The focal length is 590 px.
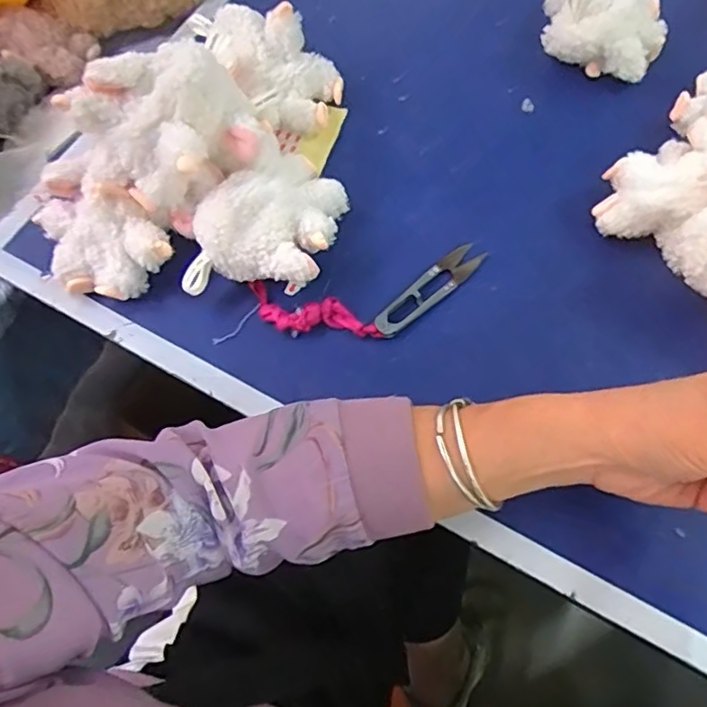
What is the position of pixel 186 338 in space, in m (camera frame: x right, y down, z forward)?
(-0.123, -0.012, 0.435)

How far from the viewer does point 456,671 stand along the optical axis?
2.186 ft

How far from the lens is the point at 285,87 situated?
0.479m

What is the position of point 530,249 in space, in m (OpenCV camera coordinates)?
(0.137, -0.081, 0.448)

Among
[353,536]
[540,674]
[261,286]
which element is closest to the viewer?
[353,536]

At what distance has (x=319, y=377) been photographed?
0.415 meters

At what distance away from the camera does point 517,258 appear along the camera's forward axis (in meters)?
0.446

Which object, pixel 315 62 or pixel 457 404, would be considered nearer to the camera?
pixel 457 404

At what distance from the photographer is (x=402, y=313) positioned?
0.430m

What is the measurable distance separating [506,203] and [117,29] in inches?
16.10

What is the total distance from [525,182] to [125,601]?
400 millimetres

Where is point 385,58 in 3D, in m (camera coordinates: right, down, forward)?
(0.030, -0.269, 0.526)

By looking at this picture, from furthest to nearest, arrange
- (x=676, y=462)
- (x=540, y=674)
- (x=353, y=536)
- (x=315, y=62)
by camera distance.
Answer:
1. (x=540, y=674)
2. (x=315, y=62)
3. (x=353, y=536)
4. (x=676, y=462)

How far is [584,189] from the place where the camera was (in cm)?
46.0

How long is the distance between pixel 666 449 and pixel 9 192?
540 millimetres

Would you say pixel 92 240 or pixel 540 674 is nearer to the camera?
pixel 92 240

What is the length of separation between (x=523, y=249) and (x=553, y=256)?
0.023m

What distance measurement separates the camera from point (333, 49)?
1.740 ft

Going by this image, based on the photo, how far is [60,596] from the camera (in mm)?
264

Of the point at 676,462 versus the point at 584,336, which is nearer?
the point at 676,462

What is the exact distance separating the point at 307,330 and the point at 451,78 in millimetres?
276

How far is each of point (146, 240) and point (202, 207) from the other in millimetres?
50

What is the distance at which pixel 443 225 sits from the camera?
46.1 centimetres
